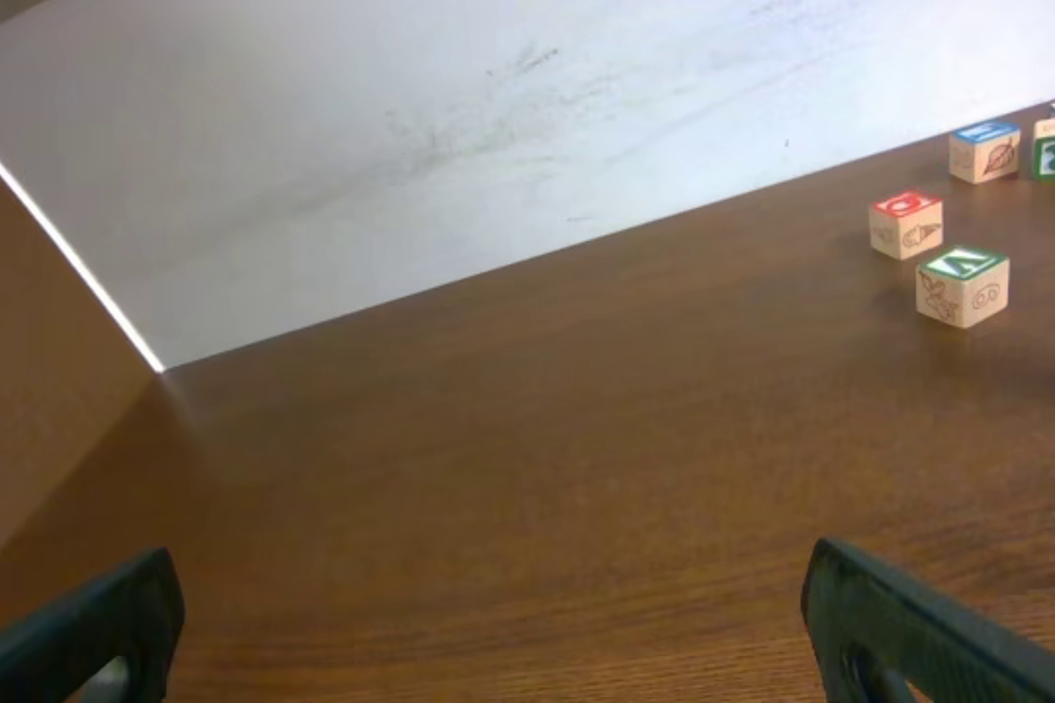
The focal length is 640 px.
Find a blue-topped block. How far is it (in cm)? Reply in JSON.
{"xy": [985, 149], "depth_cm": 44.0}
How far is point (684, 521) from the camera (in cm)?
29.9
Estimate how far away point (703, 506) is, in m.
0.302
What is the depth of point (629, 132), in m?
0.562
